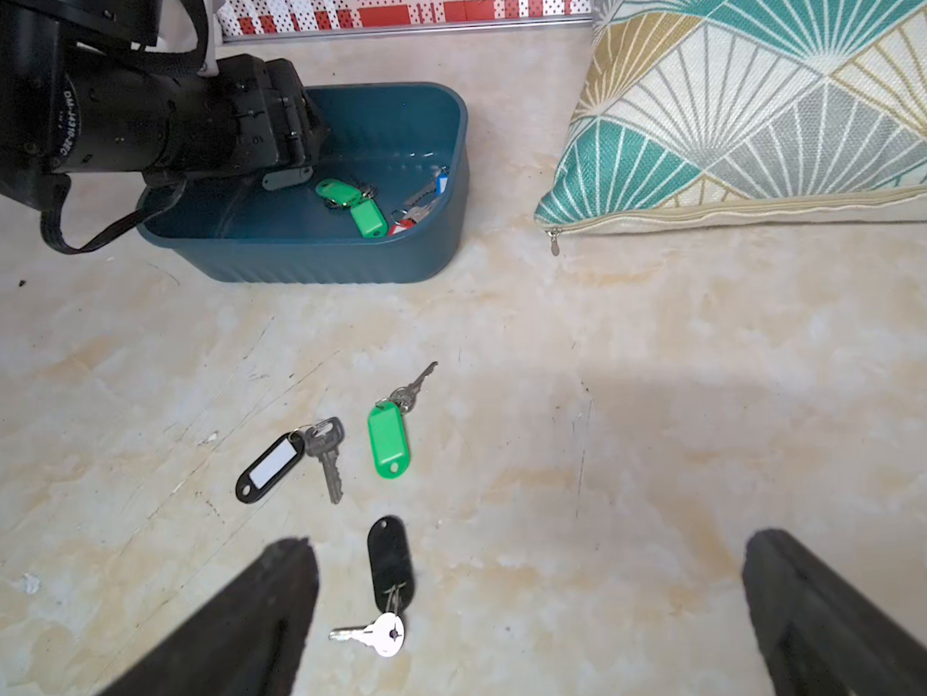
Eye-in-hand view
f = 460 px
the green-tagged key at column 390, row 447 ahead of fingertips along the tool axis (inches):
6.7
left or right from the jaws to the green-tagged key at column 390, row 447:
left
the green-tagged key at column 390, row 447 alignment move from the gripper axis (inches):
left by 3.6 and down by 4.9
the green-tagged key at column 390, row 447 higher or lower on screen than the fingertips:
higher
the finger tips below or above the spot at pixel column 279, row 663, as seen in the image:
above
